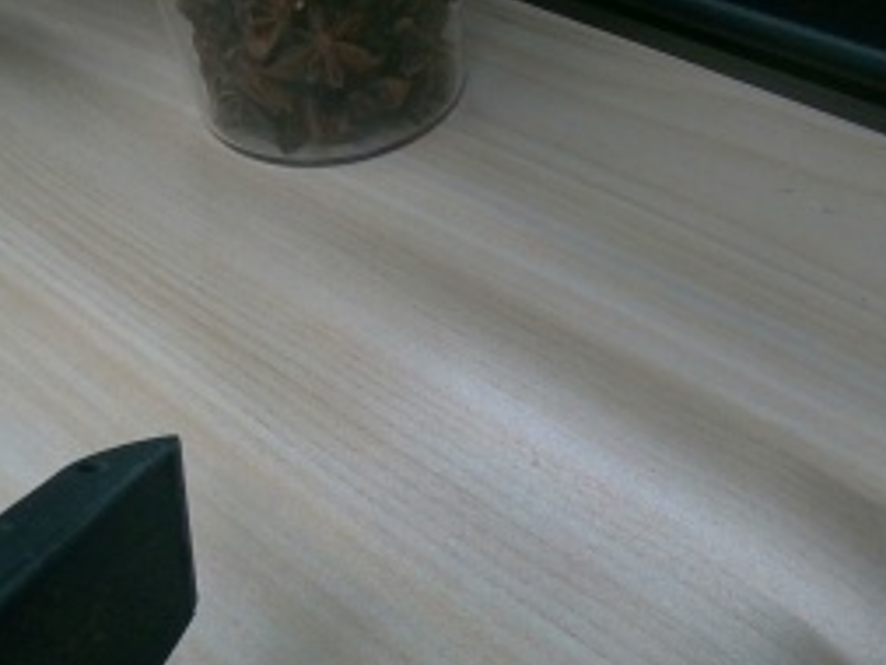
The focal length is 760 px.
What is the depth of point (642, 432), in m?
0.13
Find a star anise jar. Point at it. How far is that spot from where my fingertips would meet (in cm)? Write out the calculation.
Where the fingertips would meet: at (542, 456), depth: about 11.2 cm
Star anise jar: at (330, 68), depth: about 15.4 cm
Forward = object depth - fingertip depth = 15.4 - 11.2 = 4.2 cm
Right of the fingertips: about -3.9 cm
Down from the fingertips: about -7.6 cm
Straight-line distance = sqrt(forward^2 + right^2 + down^2) = sqrt(4.2^2 + (-3.9)^2 + (-7.6)^2) = 9.5 cm
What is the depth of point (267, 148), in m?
0.17
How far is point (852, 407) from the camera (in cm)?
12.8
